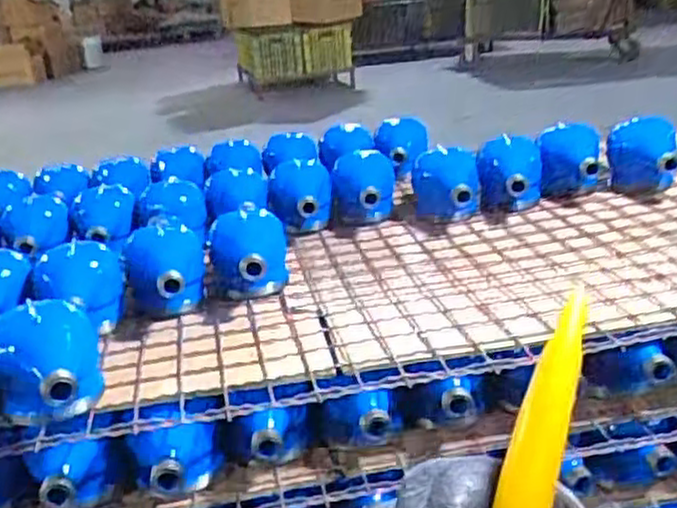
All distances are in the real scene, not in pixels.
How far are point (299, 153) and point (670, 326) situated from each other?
72.0cm

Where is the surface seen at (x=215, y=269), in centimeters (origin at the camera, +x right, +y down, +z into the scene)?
(-14.1, 1.8, 87.9)

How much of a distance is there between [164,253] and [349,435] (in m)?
0.301

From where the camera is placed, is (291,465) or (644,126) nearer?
(291,465)

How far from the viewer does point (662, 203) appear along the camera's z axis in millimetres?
1014

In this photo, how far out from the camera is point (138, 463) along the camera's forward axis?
0.693 metres

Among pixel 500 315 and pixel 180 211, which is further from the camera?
pixel 180 211

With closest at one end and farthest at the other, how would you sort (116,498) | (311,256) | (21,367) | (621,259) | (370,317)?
(21,367)
(116,498)
(370,317)
(621,259)
(311,256)

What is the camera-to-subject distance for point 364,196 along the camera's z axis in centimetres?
104.2

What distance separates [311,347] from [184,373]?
0.120 metres

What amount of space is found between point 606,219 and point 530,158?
136 millimetres

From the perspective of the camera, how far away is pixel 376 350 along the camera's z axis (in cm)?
70.5

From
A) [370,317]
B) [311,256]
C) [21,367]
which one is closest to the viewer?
[21,367]

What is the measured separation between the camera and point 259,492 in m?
0.693

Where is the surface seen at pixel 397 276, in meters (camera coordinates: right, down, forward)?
(0.068, 0.026, 0.888)

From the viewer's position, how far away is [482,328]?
0.723m

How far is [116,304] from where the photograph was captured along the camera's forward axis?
2.702 ft

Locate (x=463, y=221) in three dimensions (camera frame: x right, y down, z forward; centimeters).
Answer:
(17.1, -4.4, 105.6)

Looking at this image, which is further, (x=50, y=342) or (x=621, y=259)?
(x=621, y=259)

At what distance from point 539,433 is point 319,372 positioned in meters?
0.510

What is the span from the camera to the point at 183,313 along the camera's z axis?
846 millimetres

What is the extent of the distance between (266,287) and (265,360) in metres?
0.172

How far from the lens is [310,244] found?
1051mm
